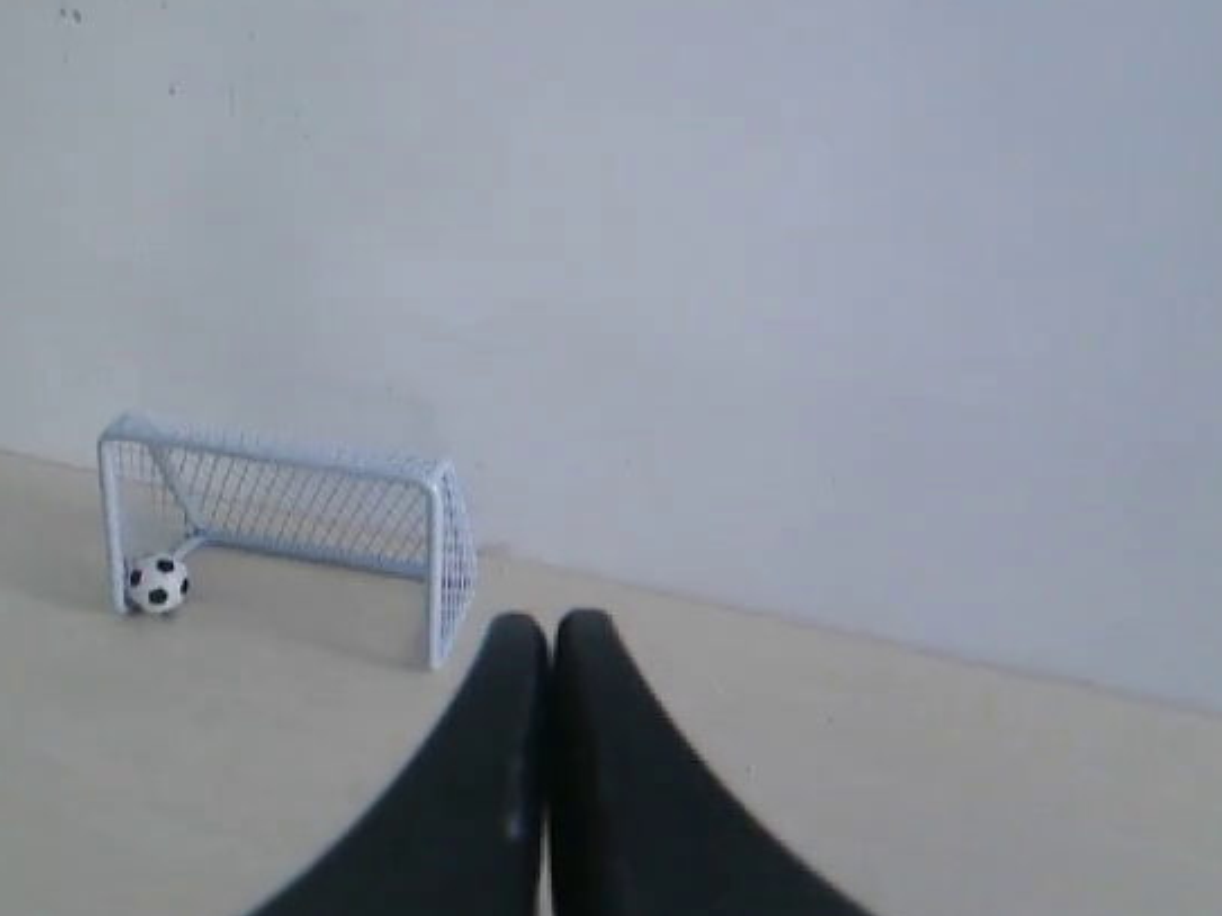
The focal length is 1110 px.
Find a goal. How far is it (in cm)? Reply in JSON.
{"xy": [183, 487], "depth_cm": 71.5}
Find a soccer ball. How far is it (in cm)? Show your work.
Pixel: (156, 586)
Opposite edges: (127, 584), (187, 584)
Apparent size = 187 − 127 = 60 px
True size ≈ 3.5 cm
Depth = focal length × true size ÷ apparent size = 1110 × 3.5 ÷ 60 = 64.8 cm
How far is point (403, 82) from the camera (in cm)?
63.5
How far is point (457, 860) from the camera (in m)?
0.071
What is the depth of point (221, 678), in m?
0.620
